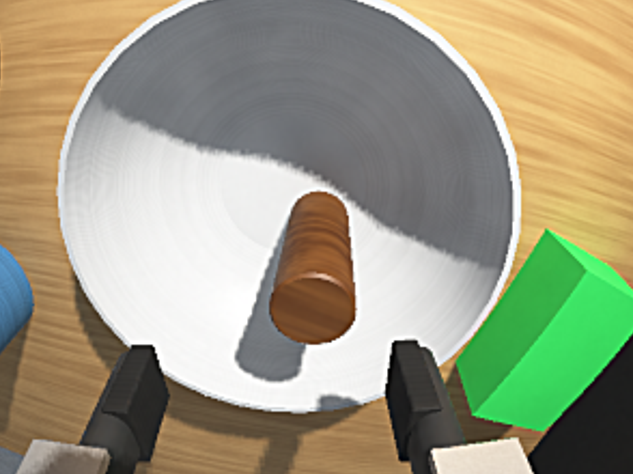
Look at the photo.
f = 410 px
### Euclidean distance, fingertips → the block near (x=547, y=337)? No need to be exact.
14 cm

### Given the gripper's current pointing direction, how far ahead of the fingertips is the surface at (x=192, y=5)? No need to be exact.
4 cm

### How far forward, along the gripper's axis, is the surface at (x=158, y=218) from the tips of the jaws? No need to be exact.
9 cm

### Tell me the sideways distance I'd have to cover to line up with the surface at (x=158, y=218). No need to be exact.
6 cm left

